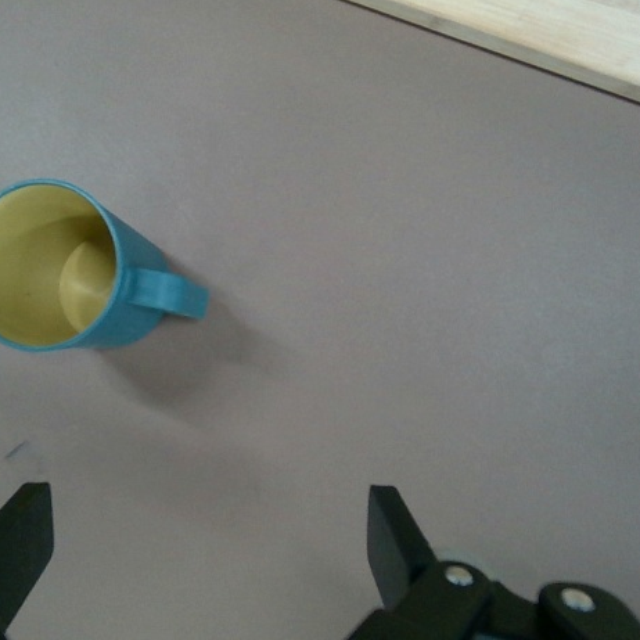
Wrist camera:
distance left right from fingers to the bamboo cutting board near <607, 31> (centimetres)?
21.5 right
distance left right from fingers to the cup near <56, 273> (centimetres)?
10.9 left
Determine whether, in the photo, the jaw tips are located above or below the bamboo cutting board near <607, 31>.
Below.
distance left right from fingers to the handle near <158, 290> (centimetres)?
3.0 left
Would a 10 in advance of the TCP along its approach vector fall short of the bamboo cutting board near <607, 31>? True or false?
False.
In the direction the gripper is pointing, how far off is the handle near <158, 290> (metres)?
0.098
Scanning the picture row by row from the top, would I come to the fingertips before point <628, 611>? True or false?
True.
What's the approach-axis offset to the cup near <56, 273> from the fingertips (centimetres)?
18.4
